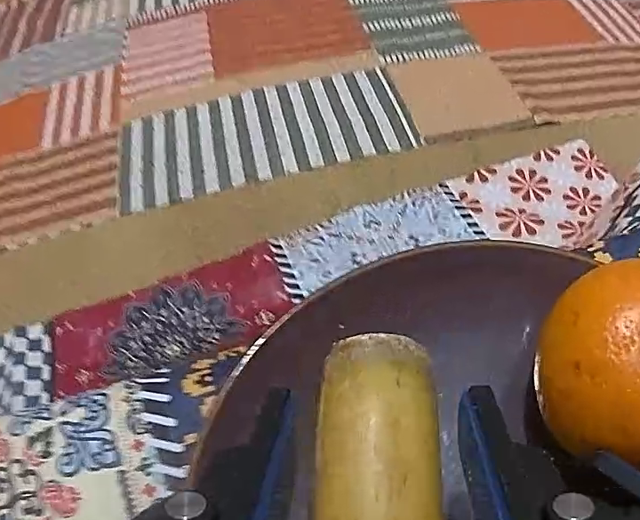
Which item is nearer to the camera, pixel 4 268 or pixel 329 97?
pixel 4 268

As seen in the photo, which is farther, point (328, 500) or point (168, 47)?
point (168, 47)

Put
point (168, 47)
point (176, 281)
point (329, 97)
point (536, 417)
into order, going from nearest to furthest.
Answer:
point (536, 417)
point (176, 281)
point (329, 97)
point (168, 47)

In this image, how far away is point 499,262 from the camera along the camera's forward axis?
7.33 inches

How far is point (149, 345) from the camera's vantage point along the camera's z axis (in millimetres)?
414

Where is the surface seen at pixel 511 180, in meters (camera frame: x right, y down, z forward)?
(0.175, -0.074, 0.478)

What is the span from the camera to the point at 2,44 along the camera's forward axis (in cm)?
68.4

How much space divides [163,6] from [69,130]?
245 millimetres

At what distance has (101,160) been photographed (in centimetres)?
52.6

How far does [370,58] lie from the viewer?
583mm

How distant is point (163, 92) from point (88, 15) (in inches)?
10.39

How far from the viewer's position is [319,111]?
1.761 feet

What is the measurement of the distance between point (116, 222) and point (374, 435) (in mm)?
406

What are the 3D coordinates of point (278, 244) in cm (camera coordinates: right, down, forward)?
(-3.5, -1.3, 45.5)

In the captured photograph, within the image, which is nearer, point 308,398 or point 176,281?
point 308,398

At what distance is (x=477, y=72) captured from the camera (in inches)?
22.16

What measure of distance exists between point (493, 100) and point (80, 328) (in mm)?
457

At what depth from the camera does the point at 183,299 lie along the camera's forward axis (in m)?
0.434

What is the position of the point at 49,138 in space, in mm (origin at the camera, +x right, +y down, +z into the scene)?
(-309, -136, 554)

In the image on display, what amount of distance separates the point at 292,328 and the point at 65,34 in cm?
69.6

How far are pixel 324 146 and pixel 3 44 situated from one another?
0.567 metres

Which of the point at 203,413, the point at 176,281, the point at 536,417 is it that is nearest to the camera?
the point at 536,417

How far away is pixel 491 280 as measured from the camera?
18.5 centimetres
